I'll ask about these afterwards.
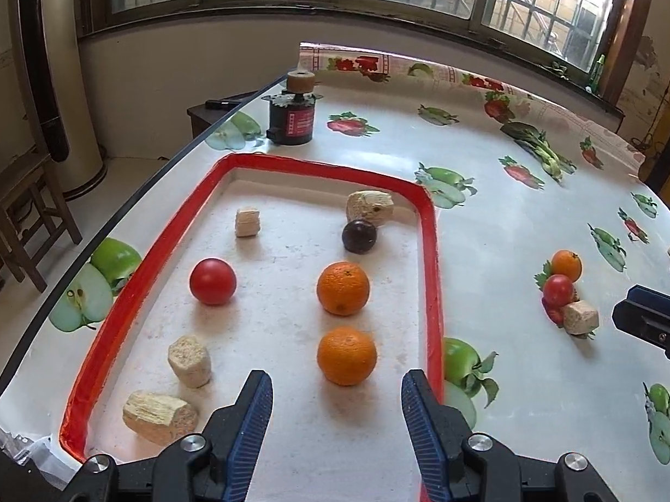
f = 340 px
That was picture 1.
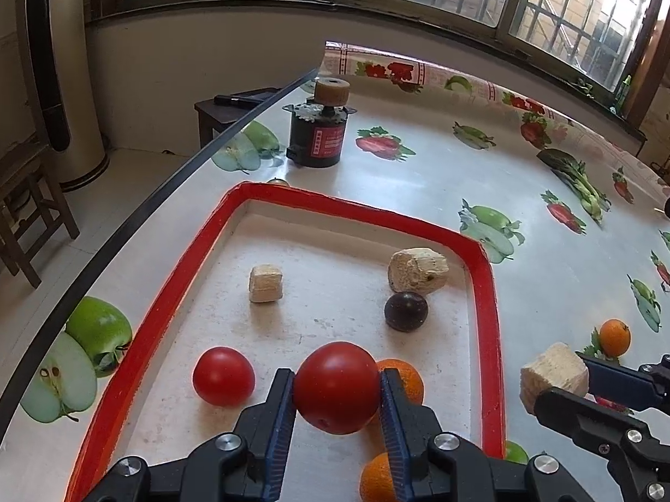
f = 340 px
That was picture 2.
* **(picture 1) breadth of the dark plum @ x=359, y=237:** 3cm
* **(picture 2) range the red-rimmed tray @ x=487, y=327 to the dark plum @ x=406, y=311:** 6cm
